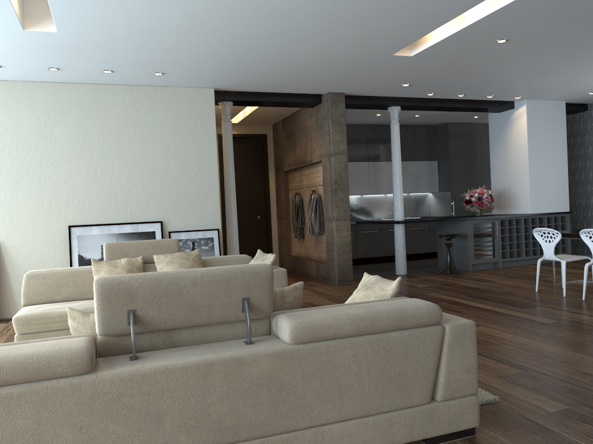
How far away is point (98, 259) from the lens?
6.71 m

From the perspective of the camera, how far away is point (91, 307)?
4760 mm

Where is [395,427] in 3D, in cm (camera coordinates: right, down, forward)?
(47, 97, 242)

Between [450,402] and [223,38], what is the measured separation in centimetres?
419

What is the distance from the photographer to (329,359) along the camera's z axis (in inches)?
90.9

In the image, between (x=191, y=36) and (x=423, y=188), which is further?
(x=423, y=188)

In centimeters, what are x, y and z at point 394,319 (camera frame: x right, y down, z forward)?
(46, 46, 242)

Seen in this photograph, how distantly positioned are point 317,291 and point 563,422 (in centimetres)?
489

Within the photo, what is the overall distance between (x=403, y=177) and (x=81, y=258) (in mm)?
7224

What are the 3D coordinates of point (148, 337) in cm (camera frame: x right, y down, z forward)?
(-66, 52, 230)

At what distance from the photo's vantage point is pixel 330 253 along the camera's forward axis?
26.9ft

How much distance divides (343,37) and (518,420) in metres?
4.08

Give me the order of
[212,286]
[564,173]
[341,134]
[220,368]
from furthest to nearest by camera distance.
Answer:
[564,173] > [341,134] > [212,286] > [220,368]

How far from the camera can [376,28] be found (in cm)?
519

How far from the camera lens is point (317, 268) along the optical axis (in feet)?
28.7

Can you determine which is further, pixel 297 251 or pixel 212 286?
pixel 297 251

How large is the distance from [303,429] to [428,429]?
645 millimetres

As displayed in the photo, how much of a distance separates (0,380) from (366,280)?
2.12 metres

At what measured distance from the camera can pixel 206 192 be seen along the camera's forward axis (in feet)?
23.9

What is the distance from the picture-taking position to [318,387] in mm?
2291

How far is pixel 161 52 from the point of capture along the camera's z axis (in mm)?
5648

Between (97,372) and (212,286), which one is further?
(212,286)

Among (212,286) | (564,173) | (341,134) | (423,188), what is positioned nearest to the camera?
(212,286)
